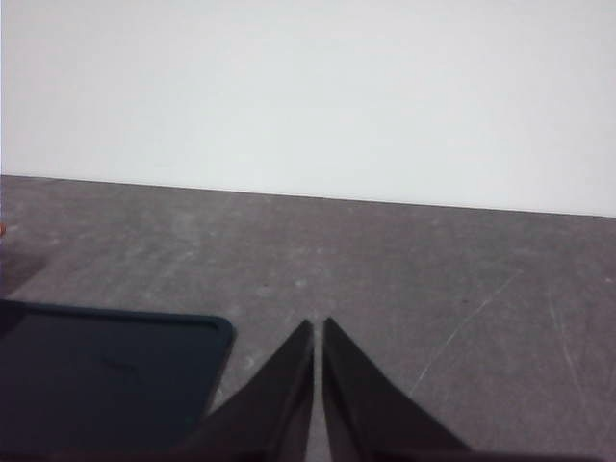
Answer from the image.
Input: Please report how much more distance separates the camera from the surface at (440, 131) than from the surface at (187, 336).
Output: 0.280 m
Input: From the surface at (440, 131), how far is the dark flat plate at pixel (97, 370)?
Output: 0.569 m
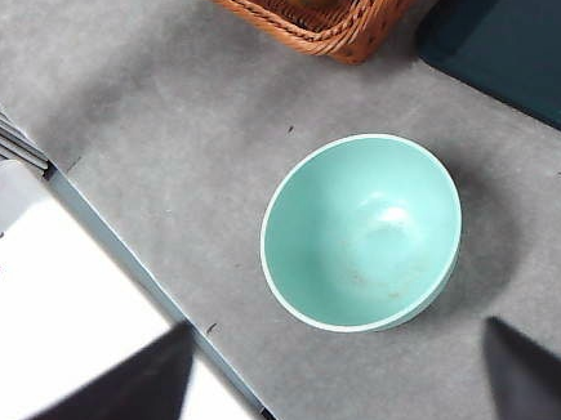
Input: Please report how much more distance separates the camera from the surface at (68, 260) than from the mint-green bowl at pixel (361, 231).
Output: 0.109 m
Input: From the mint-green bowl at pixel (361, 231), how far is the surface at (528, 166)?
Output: 0.112 m
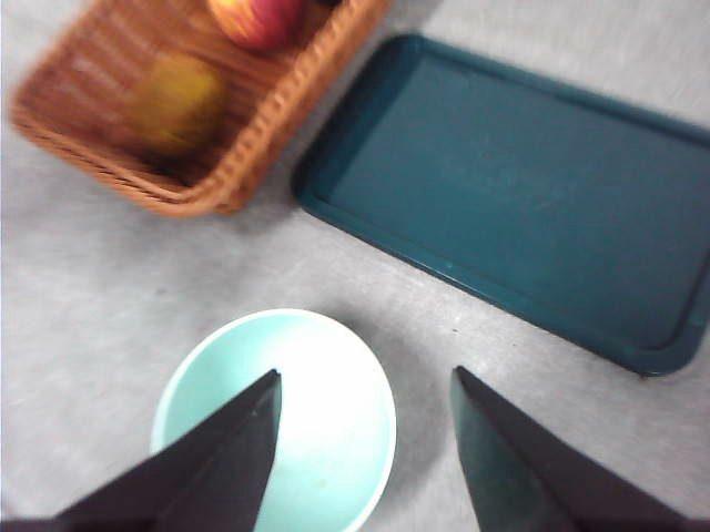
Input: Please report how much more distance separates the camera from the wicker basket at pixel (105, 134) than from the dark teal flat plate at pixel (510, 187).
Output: 0.061 m
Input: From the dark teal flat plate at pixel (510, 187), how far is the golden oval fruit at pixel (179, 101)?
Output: 0.226 m
